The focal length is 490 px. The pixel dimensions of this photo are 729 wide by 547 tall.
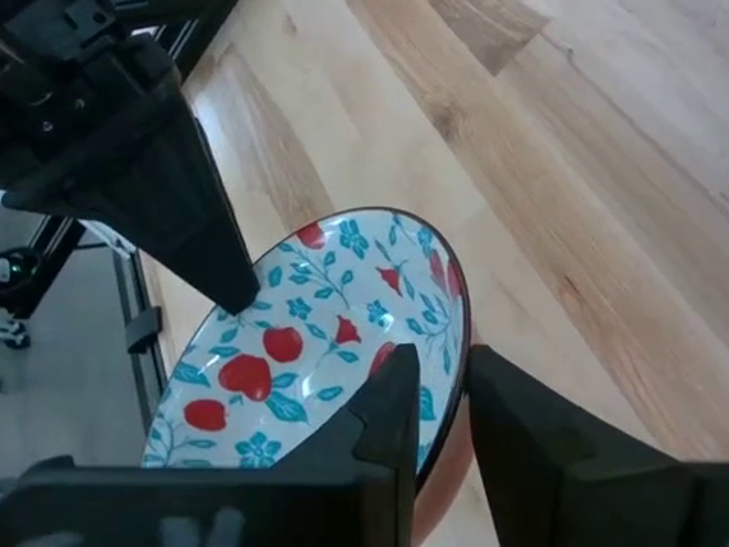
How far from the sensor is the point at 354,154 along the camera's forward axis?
33.7 cm

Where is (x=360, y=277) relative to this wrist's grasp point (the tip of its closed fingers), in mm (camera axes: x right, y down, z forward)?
(-18, -18, 53)

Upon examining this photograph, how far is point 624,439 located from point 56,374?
2.206 m

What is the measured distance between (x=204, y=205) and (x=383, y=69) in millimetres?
211

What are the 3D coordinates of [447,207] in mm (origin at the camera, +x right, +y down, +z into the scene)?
(48, -38, 280)

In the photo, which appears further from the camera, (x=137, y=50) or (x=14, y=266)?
(x=14, y=266)

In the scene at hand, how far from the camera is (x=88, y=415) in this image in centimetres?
177.5

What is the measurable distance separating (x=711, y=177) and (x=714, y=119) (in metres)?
0.025

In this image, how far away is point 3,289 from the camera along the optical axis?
0.629 m

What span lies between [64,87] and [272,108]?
0.279 meters

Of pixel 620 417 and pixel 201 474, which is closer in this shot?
pixel 201 474

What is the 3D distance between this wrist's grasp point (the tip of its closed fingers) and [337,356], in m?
0.067

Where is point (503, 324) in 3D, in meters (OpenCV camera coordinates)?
(0.071, 0.026, 0.246)

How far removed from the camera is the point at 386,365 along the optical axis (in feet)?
0.308

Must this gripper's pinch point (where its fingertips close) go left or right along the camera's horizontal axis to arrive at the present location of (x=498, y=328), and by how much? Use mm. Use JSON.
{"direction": "right", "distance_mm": 52}

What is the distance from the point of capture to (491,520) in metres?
0.234

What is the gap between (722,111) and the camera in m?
0.197

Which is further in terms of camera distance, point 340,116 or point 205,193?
point 340,116

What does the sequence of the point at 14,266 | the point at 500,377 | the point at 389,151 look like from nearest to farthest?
the point at 500,377
the point at 389,151
the point at 14,266

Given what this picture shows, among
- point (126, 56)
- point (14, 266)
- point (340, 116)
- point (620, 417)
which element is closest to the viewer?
point (126, 56)

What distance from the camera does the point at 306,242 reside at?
170mm

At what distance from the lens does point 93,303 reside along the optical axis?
1.911m

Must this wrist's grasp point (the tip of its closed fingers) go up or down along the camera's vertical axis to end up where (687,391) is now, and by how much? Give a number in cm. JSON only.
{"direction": "down", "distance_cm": 2.8}

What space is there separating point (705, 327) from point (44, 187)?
9.33 inches

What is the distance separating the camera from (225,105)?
17.99 inches

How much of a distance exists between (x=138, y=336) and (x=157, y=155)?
0.353 m

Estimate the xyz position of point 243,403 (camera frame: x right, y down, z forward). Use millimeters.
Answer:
(-42, 45, 173)
